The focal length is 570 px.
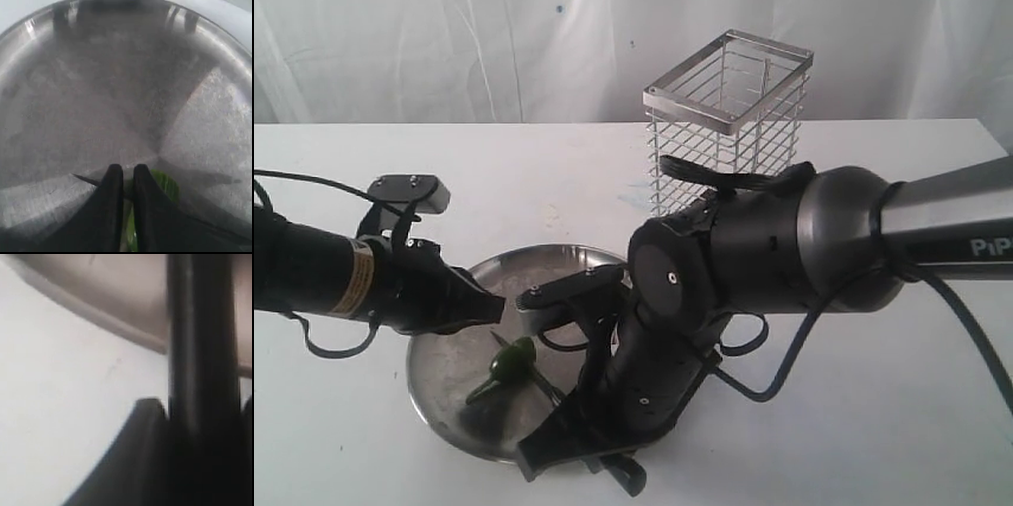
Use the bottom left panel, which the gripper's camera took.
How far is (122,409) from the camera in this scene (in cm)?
16.9

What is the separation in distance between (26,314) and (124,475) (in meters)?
0.090

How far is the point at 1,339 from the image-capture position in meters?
0.170

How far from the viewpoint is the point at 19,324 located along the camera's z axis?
166 millimetres

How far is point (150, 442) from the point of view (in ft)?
0.304

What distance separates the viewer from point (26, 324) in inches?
6.51

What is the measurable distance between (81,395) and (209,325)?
75 mm

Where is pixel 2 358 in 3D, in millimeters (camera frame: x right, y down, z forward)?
(-35, -7, 173)

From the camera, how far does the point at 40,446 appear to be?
0.591 feet

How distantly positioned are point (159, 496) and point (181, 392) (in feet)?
0.065

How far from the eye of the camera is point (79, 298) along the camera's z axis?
0.123 meters

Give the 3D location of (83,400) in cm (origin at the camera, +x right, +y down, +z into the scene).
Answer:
(-1.2, 0.6, 17.2)

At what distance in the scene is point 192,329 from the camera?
0.104m

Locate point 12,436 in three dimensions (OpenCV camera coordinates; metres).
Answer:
(-0.034, 0.017, 0.182)

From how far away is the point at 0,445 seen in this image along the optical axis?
0.183 m
